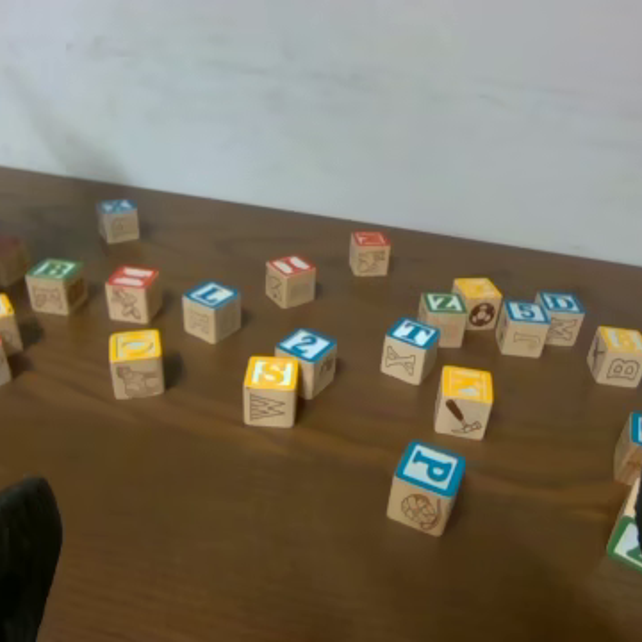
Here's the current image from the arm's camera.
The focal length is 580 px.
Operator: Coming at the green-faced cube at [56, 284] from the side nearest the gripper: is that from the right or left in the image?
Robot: Right
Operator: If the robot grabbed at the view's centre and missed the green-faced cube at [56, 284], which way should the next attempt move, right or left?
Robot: Left
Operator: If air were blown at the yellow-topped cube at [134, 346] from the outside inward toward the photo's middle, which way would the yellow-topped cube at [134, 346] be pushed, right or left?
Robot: Right
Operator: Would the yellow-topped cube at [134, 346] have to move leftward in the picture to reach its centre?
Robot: No
